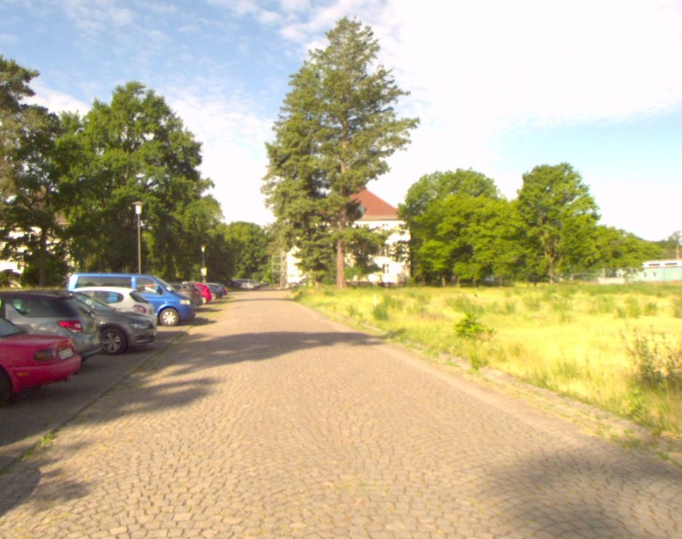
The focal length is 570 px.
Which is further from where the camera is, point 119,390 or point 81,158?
point 81,158

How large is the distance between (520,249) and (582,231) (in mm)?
5731

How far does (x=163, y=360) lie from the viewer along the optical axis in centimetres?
1218

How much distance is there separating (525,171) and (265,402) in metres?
51.8

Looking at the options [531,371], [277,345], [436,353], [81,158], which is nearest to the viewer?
[531,371]

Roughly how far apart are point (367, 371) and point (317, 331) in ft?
25.3

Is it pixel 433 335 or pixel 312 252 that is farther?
pixel 312 252

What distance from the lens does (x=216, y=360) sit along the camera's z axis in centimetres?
1172

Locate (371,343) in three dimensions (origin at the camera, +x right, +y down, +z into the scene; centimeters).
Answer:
(70, 193, 1504)

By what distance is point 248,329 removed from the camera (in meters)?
18.6

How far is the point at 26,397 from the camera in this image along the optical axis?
656cm

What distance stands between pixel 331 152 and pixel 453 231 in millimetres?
20359

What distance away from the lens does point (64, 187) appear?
5577 cm

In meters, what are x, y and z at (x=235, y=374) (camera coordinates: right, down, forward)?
(-1.95, 1.89, 9.94)

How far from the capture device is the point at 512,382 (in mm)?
9179

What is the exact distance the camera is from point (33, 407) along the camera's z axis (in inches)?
286

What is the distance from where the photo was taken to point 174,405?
753cm

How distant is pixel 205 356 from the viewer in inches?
489

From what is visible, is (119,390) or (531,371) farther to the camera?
(531,371)

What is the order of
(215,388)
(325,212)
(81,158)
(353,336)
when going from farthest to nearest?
(325,212), (81,158), (353,336), (215,388)

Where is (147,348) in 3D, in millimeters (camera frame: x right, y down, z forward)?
(-4403, 1777, 12200)

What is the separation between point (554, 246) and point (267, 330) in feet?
140

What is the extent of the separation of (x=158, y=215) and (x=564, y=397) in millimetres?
61580
